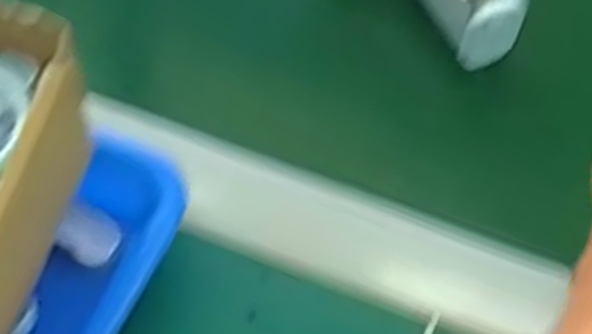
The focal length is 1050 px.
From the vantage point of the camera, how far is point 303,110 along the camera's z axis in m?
0.653

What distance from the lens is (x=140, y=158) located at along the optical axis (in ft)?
1.388

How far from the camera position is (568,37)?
0.663m

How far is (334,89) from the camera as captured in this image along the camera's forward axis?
646 mm

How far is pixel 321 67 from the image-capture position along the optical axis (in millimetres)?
644

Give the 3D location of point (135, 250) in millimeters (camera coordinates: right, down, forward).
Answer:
(-60, 31, 407)

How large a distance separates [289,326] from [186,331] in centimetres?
4.0

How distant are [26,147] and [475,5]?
0.221 meters

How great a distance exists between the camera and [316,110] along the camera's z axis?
0.651 metres

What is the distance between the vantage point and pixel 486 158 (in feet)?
2.215

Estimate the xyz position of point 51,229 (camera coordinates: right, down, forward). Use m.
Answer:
(-0.089, 0.023, 0.398)

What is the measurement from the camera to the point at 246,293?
1.382 feet

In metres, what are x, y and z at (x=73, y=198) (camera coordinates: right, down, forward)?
(-0.084, 0.012, 0.410)

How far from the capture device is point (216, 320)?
0.416 meters
